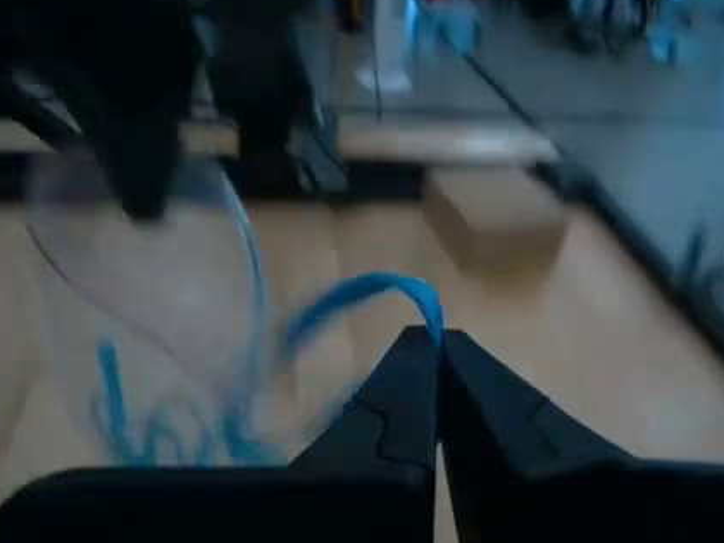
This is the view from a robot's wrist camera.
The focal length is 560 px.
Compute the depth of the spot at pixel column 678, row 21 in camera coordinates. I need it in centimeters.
approximately 428.3 cm
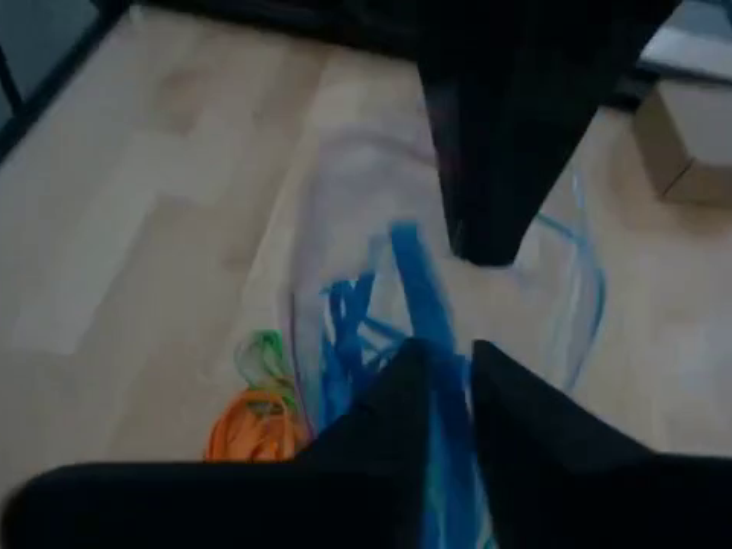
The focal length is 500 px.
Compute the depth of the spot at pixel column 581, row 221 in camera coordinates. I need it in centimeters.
approximately 41.8 cm
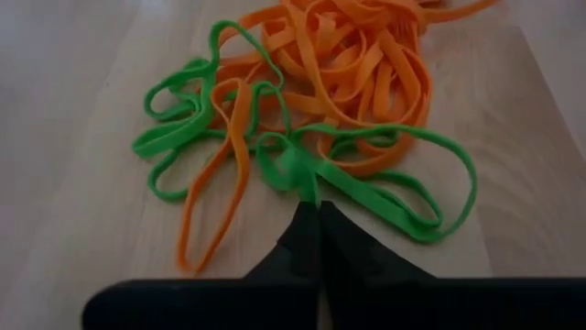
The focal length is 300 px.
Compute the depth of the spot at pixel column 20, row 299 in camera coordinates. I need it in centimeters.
approximately 10.4 cm
